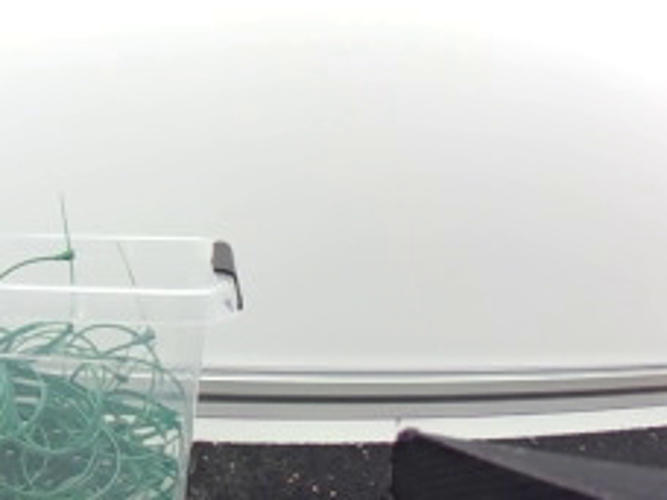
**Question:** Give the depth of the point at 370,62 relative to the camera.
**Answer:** 61.7 cm

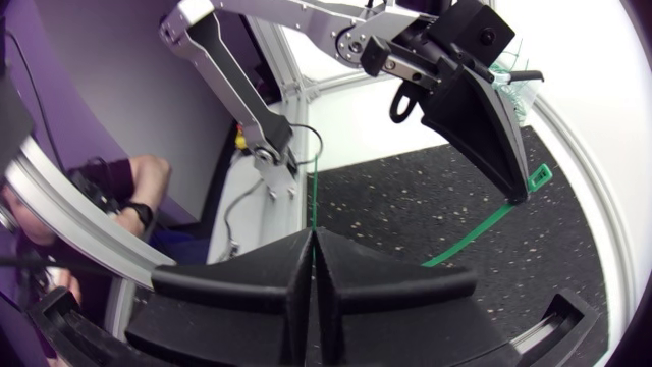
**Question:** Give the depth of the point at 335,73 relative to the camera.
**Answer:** 73.1 cm

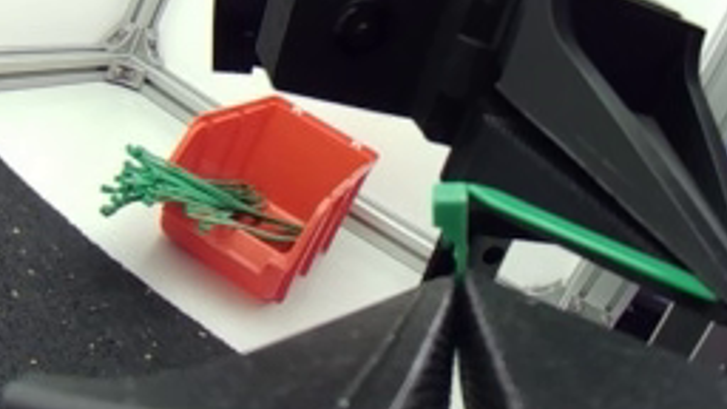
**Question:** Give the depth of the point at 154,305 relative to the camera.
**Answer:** 49.1 cm

